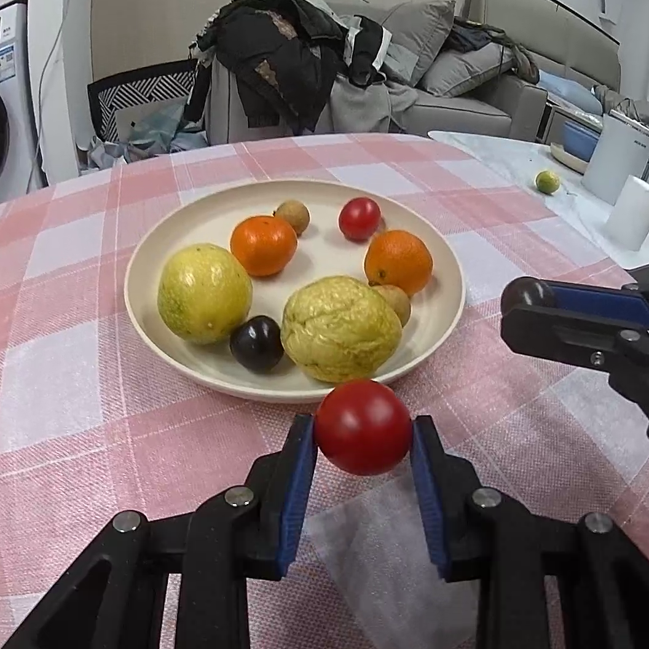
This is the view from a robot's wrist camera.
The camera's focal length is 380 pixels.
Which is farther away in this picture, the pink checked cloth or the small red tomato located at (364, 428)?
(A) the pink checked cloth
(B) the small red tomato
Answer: (A)
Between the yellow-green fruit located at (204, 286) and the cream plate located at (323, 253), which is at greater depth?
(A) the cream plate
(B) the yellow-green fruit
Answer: (A)
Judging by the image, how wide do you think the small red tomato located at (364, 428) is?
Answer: 0.028 m
